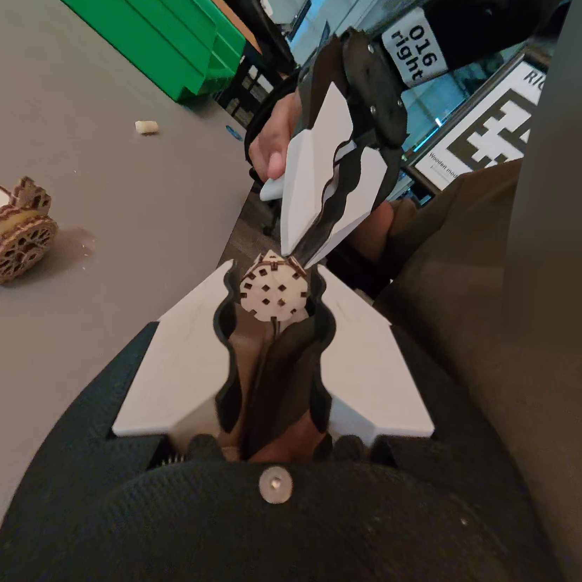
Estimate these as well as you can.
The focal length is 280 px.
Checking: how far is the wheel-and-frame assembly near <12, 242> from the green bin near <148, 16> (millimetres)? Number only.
369
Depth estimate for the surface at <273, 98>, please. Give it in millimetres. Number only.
208
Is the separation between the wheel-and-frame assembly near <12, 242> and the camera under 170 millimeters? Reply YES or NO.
YES
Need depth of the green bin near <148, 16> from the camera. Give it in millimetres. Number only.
317
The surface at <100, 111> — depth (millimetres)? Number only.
243
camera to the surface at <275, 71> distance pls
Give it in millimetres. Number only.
1353
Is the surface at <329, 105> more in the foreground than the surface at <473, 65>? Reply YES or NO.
YES
